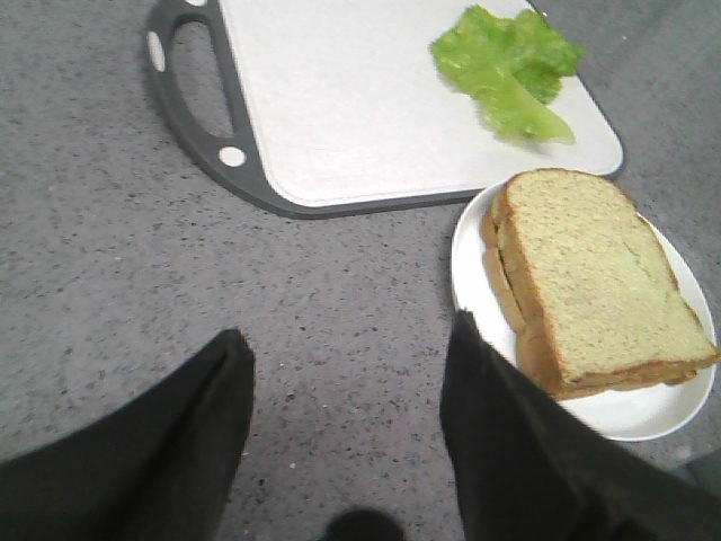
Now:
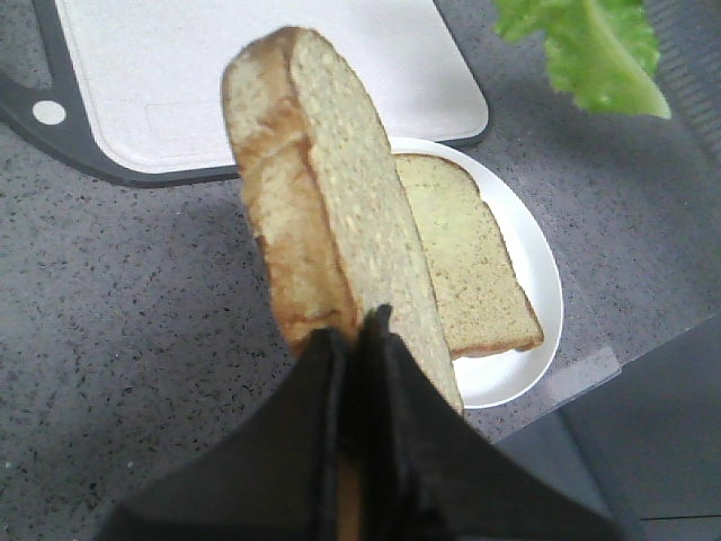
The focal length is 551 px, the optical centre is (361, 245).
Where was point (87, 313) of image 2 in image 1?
[258, 326]
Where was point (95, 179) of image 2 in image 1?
[266, 212]
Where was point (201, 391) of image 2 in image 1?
[353, 403]
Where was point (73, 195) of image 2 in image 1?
[248, 225]
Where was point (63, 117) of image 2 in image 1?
[243, 160]
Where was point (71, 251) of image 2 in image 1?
[246, 272]
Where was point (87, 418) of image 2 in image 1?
[258, 417]
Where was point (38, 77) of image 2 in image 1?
[223, 128]
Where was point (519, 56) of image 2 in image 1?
[653, 98]
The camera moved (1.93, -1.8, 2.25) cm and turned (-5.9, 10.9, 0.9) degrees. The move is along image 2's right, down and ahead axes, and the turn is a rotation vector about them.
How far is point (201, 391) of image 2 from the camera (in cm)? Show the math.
Same point in image 1: (353, 403)
Lens distortion: small
With the camera's turn undone = (353, 403) rotated by (5.9, -10.9, -0.9) degrees = (250, 346)
Shift in x = 250 - 201 = 49 px
Pixels from centre = 250 - 361 = -111 px
Depth = (focal length * move right - pixels from centre * move ahead) / shift = (551 * 1.93 - (-111) * 2.25) / 49 = (1063.43 - (-249.75)) / 49 = 1313.18 / 49 = 26.8 cm
